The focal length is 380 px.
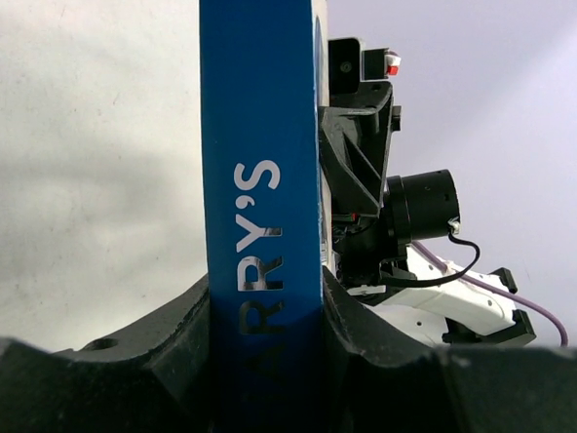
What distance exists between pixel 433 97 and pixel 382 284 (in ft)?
1.92

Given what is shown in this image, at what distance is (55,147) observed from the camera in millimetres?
355

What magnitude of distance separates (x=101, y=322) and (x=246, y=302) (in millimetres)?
324

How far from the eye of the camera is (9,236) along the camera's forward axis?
0.29 meters

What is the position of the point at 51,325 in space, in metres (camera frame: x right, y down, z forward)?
(-0.199, 0.091, 0.314)

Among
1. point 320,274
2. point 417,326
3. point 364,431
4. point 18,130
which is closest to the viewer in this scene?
point 364,431

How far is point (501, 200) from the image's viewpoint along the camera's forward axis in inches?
30.97

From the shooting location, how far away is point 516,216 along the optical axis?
784mm

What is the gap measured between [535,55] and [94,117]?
0.80m

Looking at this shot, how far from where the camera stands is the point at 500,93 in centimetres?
77.1

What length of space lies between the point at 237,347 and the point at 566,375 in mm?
84

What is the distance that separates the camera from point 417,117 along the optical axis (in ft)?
2.66

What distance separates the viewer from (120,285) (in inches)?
15.88

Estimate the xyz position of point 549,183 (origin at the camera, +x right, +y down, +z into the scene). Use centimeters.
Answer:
(52.4, -6.5, 76.6)

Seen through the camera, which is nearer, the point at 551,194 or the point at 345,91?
the point at 345,91

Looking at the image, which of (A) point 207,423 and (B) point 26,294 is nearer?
(A) point 207,423

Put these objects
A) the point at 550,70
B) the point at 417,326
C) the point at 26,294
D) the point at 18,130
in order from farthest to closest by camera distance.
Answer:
1. the point at 550,70
2. the point at 417,326
3. the point at 18,130
4. the point at 26,294

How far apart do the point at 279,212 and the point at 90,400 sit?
0.212ft

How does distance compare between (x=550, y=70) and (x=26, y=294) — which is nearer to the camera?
(x=26, y=294)

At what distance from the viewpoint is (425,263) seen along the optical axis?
396 mm

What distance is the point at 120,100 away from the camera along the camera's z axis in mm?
468

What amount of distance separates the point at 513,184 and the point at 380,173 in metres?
0.68

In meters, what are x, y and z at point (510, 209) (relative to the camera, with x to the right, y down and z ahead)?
(0.456, -0.015, 0.785)
